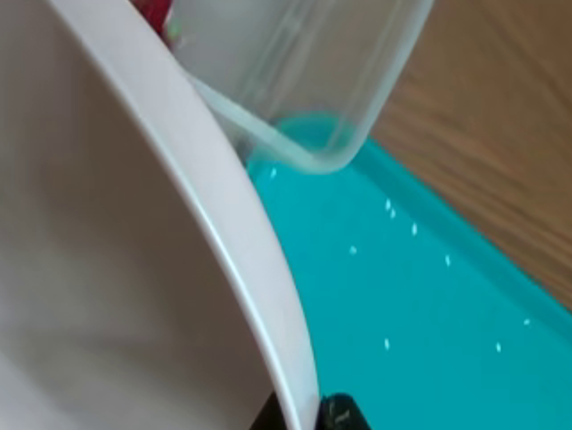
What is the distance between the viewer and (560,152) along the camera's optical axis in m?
0.458

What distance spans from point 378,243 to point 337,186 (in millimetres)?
46

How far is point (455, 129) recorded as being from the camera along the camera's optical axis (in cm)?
40.1

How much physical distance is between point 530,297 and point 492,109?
14.2 centimetres

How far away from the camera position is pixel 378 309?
360 mm

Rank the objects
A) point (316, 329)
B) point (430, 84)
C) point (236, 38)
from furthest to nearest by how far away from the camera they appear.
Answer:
1. point (430, 84)
2. point (316, 329)
3. point (236, 38)

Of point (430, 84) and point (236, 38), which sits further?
point (430, 84)

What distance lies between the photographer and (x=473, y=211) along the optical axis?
1.337 feet

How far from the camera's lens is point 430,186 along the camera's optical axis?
0.389 metres

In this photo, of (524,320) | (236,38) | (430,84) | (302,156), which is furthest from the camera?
(524,320)

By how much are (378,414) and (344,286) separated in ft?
0.278

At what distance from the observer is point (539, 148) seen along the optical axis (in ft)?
1.461

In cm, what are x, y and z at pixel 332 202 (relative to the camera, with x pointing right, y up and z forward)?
(2.8, 0.7, 34.5)

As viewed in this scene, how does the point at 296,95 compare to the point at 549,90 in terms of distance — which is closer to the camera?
the point at 296,95

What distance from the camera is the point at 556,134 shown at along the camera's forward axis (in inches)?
17.93

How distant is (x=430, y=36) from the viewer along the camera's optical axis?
0.392 metres

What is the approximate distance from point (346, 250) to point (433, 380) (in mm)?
113

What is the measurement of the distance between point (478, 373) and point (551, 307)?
84mm

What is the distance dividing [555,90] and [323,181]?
240 mm

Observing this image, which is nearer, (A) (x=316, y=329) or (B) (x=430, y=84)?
(A) (x=316, y=329)

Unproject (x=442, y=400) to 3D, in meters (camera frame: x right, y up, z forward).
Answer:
(0.105, -0.124, 0.385)

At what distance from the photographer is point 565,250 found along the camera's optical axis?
45.9cm

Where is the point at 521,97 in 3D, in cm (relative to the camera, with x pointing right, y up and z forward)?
(18.1, 9.0, 43.6)
